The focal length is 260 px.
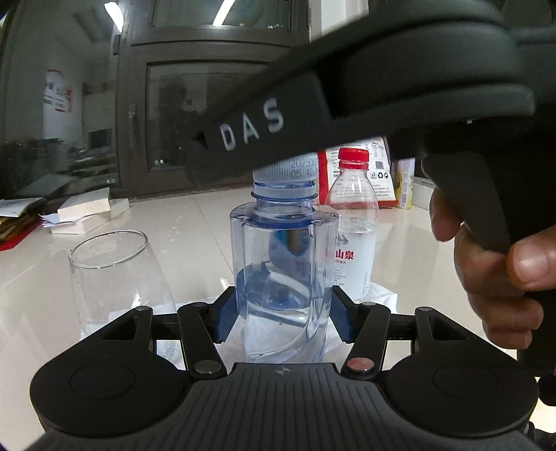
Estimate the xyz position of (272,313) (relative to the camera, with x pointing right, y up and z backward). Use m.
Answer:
(-0.006, -0.040, -0.119)

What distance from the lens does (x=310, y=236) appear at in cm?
10.9

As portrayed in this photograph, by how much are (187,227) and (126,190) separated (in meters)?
0.417

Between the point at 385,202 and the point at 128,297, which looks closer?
the point at 128,297

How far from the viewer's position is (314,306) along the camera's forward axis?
120mm

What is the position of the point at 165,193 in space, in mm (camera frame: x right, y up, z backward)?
(-421, 125, -844)

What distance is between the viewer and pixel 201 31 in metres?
0.695

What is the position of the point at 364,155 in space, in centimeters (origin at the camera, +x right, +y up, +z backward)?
(7.9, 7.4, -24.8)

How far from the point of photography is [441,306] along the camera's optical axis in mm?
283

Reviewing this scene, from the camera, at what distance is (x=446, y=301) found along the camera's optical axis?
0.290 metres

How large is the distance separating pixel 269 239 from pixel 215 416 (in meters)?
0.075

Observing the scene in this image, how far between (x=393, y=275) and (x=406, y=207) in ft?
1.311

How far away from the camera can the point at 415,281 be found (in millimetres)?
344

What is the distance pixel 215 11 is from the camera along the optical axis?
69.0 centimetres

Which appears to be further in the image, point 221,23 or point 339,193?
point 221,23

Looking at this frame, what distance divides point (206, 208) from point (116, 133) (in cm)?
43.9

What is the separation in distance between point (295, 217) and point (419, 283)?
0.999ft

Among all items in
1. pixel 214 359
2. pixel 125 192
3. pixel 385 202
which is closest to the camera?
pixel 214 359

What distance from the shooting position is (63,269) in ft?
1.136

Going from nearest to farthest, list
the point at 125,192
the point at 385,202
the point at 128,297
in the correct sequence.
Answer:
the point at 128,297
the point at 385,202
the point at 125,192

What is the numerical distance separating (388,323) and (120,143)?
0.926 meters

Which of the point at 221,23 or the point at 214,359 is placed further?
the point at 221,23

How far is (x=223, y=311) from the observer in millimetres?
111
